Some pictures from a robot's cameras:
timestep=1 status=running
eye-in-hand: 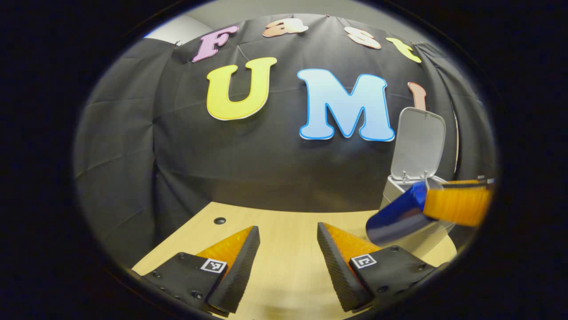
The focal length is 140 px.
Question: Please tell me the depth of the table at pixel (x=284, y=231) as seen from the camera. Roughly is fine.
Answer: about 56cm

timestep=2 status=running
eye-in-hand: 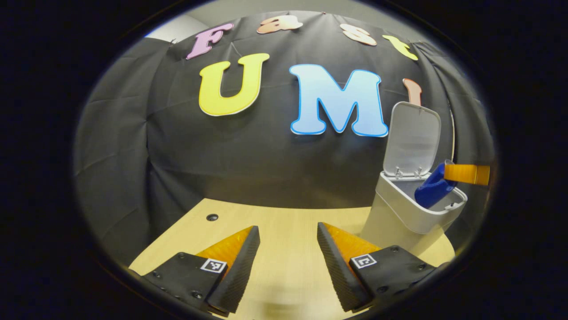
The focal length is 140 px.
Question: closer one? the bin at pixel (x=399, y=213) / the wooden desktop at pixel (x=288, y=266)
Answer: the bin

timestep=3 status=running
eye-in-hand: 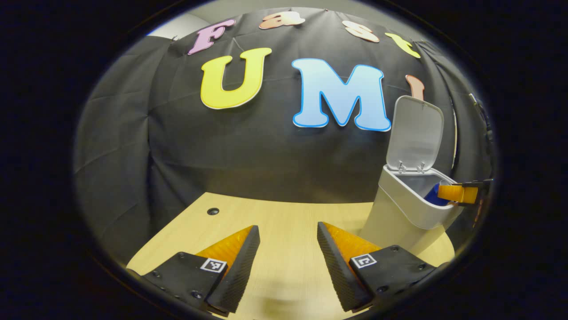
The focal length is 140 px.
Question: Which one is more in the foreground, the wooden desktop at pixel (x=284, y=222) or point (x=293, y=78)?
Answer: point (x=293, y=78)

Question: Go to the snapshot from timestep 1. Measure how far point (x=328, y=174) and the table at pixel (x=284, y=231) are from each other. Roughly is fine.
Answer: about 35cm

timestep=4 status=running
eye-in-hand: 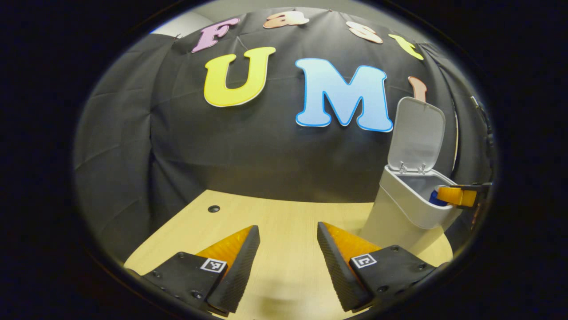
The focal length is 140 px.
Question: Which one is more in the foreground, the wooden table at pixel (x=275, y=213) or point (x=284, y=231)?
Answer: point (x=284, y=231)

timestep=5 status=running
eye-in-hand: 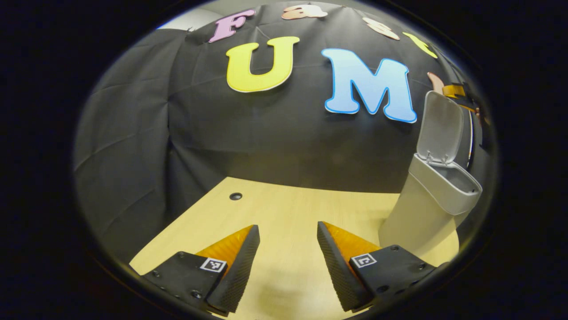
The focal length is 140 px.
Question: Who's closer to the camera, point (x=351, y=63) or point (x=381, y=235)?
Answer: point (x=381, y=235)

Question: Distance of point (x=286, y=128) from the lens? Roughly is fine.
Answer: about 58cm

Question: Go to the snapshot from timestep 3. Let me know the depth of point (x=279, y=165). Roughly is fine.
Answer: about 61cm

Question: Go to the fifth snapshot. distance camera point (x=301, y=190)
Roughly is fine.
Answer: about 73cm

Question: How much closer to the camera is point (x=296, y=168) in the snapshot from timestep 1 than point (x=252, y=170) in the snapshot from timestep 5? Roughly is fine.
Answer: 12cm

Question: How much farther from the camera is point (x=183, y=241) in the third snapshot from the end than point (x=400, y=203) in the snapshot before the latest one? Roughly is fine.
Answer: 18cm

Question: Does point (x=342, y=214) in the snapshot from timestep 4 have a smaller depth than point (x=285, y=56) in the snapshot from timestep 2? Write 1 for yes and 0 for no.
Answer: 0

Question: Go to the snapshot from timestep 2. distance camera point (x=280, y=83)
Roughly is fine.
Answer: about 50cm

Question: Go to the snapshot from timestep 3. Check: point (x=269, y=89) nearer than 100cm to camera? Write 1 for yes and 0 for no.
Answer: 1

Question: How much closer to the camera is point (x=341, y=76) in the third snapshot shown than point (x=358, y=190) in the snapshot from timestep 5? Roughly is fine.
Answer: 17cm

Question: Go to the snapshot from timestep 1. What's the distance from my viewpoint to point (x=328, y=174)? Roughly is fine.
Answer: about 58cm

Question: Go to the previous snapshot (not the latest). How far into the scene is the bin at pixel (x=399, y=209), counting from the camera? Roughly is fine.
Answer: about 18cm

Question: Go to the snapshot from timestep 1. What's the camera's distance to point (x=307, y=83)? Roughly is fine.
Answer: about 49cm

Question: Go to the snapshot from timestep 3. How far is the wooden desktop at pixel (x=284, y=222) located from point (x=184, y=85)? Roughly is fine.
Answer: about 96cm

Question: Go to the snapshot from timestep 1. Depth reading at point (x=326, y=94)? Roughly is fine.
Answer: about 49cm

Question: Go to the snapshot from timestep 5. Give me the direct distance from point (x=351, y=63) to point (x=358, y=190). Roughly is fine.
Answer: about 65cm

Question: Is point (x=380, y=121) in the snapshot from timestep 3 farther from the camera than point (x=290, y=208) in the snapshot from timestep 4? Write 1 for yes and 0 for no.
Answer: 0

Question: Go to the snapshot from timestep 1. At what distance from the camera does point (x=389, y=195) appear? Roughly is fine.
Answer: about 26cm

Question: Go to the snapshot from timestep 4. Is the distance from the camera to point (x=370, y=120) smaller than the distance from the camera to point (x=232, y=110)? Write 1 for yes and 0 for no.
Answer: 1

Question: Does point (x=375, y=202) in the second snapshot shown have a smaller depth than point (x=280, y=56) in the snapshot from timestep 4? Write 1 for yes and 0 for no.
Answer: 1

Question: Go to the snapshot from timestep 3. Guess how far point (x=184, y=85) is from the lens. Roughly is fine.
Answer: about 53cm

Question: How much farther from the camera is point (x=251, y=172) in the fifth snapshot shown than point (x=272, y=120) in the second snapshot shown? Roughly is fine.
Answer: 18cm

